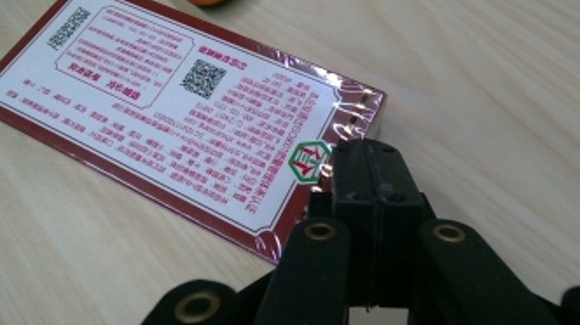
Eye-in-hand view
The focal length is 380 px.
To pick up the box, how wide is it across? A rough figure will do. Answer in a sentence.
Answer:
Measured across, the box comes to 7 cm.
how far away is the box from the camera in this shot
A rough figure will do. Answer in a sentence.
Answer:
From the lens, the box is about 14 cm away.
